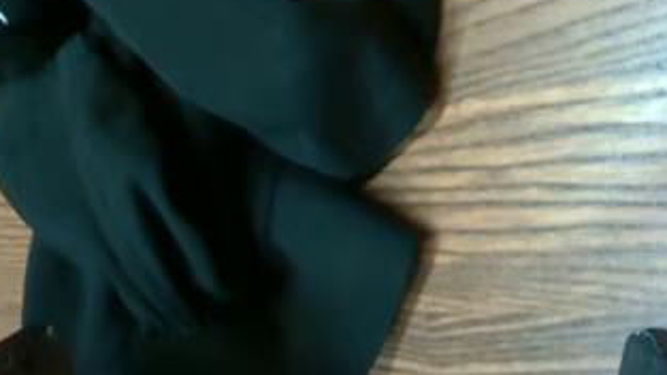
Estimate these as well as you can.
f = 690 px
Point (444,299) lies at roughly 25 centimetres from the camera.
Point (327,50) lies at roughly 20 centimetres from the camera.
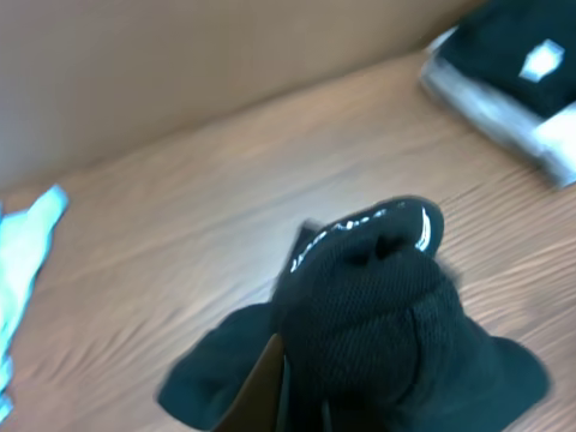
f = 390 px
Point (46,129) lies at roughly 49 centimetres from the camera.
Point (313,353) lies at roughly 8 centimetres from the camera.
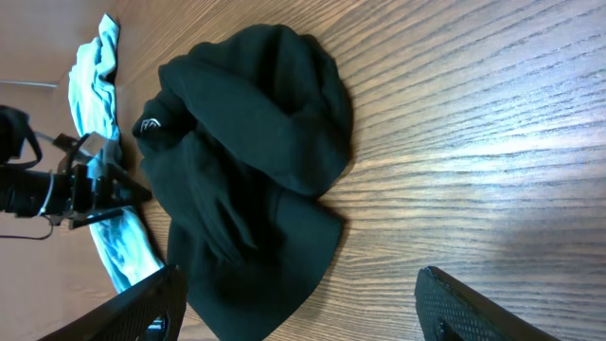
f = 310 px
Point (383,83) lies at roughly 23 centimetres from the camera.
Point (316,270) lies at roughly 25 centimetres from the camera.
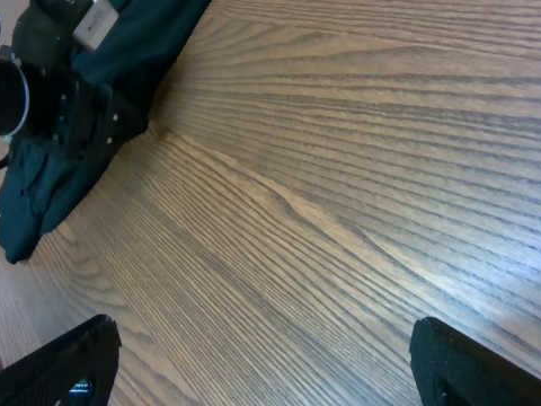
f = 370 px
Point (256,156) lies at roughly 29 centimetres from the camera.
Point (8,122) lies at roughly 26 centimetres from the camera.
